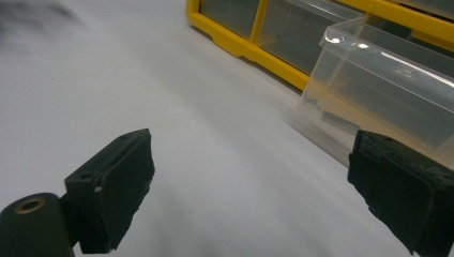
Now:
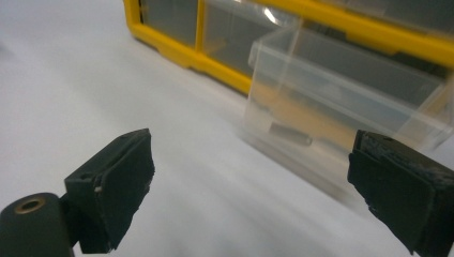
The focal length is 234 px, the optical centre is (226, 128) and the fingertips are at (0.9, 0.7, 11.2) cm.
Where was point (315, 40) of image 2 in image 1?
[381, 34]
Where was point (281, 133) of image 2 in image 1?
[332, 121]
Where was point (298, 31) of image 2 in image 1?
[361, 26]
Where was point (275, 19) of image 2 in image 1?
[338, 15]
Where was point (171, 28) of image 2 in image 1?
[228, 19]
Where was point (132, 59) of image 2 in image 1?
[188, 43]
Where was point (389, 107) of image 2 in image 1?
out of view
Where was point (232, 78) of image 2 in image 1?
[282, 70]
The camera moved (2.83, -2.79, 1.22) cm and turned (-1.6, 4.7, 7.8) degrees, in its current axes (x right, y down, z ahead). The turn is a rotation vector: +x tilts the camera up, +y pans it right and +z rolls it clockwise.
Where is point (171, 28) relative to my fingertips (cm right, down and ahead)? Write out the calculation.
Match in image 1: (228, 19)
Lens distortion: small
Corrected for the turn = (228, 19) rotated by (1.6, -4.7, -7.8) degrees = (193, 12)
Disparity in x = 193 - 171 = 22 px
Pixels from centre = 193 - 226 = -33 px
Depth = (focal length × move right - pixels from centre × move ahead) / disparity = (234 × 2.83 - (-33) × 1.22) / 22 = (662.22 - (-40.26)) / 22 = 702.48 / 22 = 31.9 cm
Right of the camera = (x - centre x) × depth / focal length = (171 - 226) × 31.9 / 234 = -7.5 cm
Down from the camera = (y - centre y) × depth / focal length = (28 - 128) × 31.9 / 234 = -13.6 cm
Offset = (right, down, depth) - fingertips = (-7.5, -13.6, 31.9) - (0.9, 0.7, 11.2) = (-8.4, -14.3, 20.7) cm
Is that point where the fingertips would close? no
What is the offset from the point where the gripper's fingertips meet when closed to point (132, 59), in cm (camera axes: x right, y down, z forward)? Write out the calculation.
Match in image 1: (188, 43)
Lens distortion: small
Corrected for the turn = (188, 43) rotated by (1.6, -4.7, -7.8) degrees = (155, 41)
Disparity in x = 155 - 132 = 23 px
Pixels from centre = 155 - 226 = -71 px
Depth = (focal length × move right - pixels from centre × move ahead) / disparity = (234 × 2.83 - (-71) × 1.22) / 23 = (662.22 - (-86.62)) / 23 = 748.84 / 23 = 32.6 cm
Right of the camera = (x - centre x) × depth / focal length = (132 - 226) × 32.6 / 234 = -13.1 cm
Down from the camera = (y - centre y) × depth / focal length = (59 - 128) × 32.6 / 234 = -9.6 cm
Offset = (right, down, depth) - fingertips = (-13.1, -9.6, 32.6) - (0.9, 0.7, 11.2) = (-14.0, -10.3, 21.4) cm
Is that point where the fingertips would close? no
